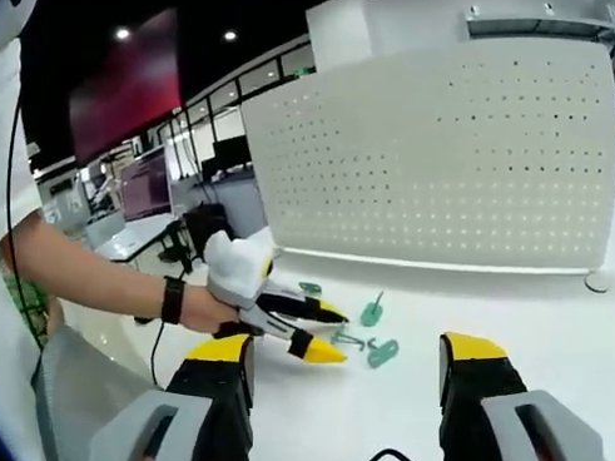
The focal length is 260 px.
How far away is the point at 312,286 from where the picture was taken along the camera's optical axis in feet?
1.510

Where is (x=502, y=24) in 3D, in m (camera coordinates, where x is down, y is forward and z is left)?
(-1.675, 1.190, -1.508)

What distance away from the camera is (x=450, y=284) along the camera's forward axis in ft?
1.237

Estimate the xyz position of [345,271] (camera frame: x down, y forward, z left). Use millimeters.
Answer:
(80, 510, -72)

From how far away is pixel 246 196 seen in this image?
2393 mm

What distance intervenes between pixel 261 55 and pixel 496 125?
4.444m

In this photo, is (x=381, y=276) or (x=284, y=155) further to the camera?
(x=284, y=155)

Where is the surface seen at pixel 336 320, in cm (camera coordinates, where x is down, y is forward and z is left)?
(12.7, 35.8, -3.8)

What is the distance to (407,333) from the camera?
0.316 metres

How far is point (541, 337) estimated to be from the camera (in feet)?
0.691

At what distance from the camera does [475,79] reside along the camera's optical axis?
26.7cm

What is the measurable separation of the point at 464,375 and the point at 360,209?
0.422 meters

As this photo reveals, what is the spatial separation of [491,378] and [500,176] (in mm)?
350

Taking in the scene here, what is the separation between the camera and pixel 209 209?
8.661 ft

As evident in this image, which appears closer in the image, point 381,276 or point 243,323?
point 243,323

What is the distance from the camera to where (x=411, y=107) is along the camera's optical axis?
34.3 centimetres

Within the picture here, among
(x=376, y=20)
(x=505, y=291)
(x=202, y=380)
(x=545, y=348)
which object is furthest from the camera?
(x=376, y=20)

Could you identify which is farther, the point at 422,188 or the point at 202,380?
the point at 422,188

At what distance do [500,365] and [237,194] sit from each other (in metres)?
2.528

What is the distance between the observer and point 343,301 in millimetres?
422

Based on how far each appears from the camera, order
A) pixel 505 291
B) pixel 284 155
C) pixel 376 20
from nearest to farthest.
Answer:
pixel 505 291 → pixel 284 155 → pixel 376 20

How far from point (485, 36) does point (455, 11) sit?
0.458 m

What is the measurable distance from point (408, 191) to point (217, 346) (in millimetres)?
384
